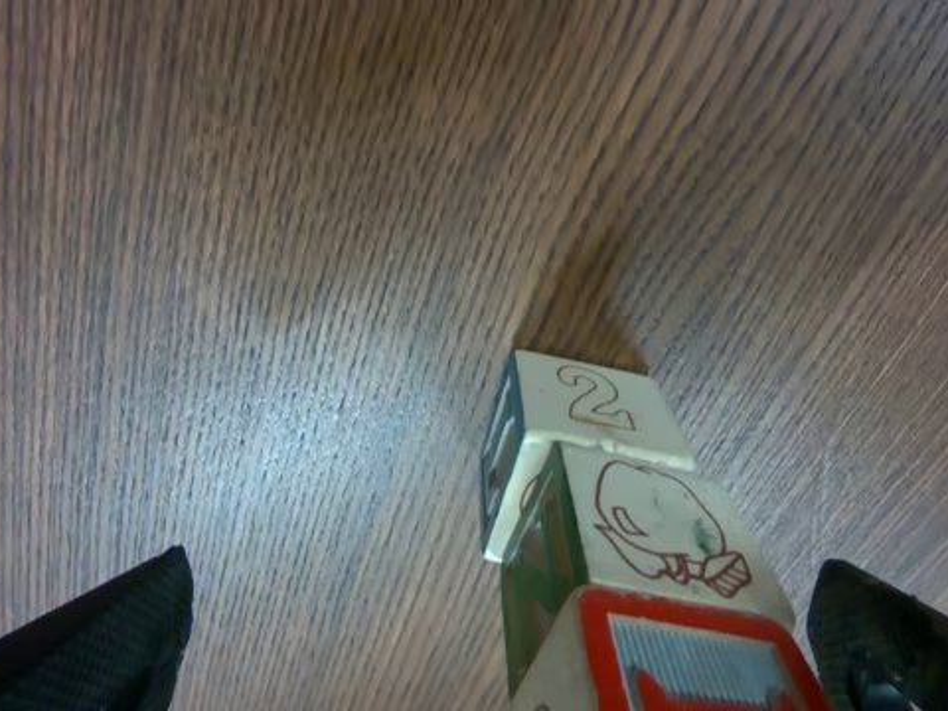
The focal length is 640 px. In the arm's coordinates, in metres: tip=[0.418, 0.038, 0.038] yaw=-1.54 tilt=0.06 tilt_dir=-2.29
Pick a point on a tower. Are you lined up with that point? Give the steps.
Tower: pixel (648, 524)
Spot straight below the gripper: (499, 565)
Gap right in the image ≈ 0.021 m
Gap up in the image ≈ 0.012 m
Image right, in the arm's axes = (cos(yaw), sin(yaw)) = (cos(-1.54), sin(-1.54)) = (0.031, -1.000)
Image up, in the arm's axes = (-sin(yaw), cos(yaw)) = (1.000, 0.031)
Move = gap right × image right + gap up × image up = 0.021 × (0.031, -1.000) + 0.012 × (1.000, 0.031) = (0.013, -0.021) m
Target = tip + move = (0.418, 0.038) + (0.013, -0.021) = (0.431, 0.017) m
Length of the move = √(0.013² + (-0.021)²) = 0.025 m
Lined up (within 0.02 m)? 0.025 ≥ 0.02, so no
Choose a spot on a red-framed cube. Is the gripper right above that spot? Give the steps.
Red-framed cube: pixel (698, 662)
Spot straight below the gripper: (499, 565)
Gap right in the image ≈ 0.021 m
Gap up in the image ≈ 0.011 m, after correcting for the viewing angle (in raw pixels, the point is below the landing spot)
Image right, in the arm's axes = (cos(yaw), sin(yaw)) = (cos(-1.54), sin(-1.54)) = (0.031, -1.000)
Image up, in the arm's axes = (-sin(yaw), cos(yaw)) = (1.000, 0.031)
Move = gap right × image right + gap up × image up = 0.021 × (0.031, -1.000) + 0.011 × (1.000, 0.031) = (0.012, -0.021) m
Target = tip + move = (0.418, 0.038) + (0.012, -0.021) = (0.430, 0.017) m
Length of the move = √(0.012² + (-0.021)²) = 0.024 m
Lined up (within 0.02 m)? 0.024 ≥ 0.02, so no
